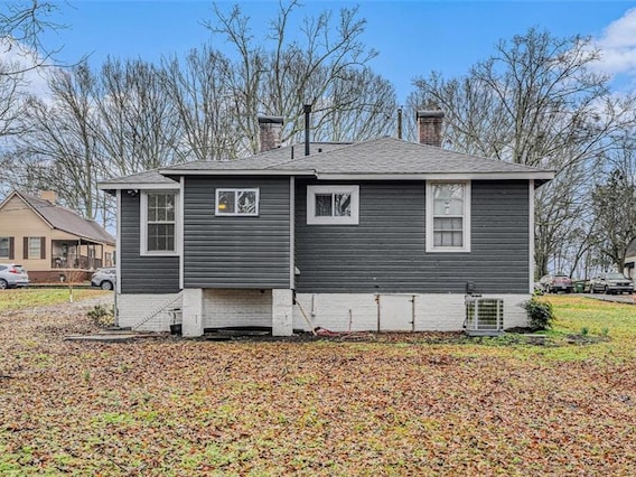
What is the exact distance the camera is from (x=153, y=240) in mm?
12568

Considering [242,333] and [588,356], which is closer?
[588,356]

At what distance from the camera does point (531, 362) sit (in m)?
8.64

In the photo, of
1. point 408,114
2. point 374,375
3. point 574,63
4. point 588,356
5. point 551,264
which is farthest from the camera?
point 551,264

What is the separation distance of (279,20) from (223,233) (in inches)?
731

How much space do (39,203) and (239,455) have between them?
31.9 meters

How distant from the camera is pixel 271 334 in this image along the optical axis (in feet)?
37.9

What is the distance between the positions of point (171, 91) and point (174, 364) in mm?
23756

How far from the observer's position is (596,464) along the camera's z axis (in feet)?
15.0

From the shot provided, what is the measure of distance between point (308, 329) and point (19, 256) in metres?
25.9

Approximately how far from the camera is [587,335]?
38.2 ft

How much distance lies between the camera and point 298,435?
5.18m

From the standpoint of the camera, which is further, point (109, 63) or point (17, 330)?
point (109, 63)

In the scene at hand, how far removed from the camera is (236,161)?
12363 mm

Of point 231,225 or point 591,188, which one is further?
point 591,188

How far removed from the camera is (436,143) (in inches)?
590

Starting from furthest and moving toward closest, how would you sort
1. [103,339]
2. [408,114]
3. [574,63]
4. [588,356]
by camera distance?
[408,114], [574,63], [103,339], [588,356]

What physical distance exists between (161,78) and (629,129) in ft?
77.7

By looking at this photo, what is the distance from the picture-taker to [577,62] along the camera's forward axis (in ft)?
85.0

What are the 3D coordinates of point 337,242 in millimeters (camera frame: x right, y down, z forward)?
(425, 84, 12126)

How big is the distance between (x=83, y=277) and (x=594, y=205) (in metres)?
32.6

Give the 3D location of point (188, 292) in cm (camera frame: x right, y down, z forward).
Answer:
(-260, 109, 1135)

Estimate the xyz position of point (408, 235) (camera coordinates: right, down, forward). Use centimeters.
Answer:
(195, -6, 1206)
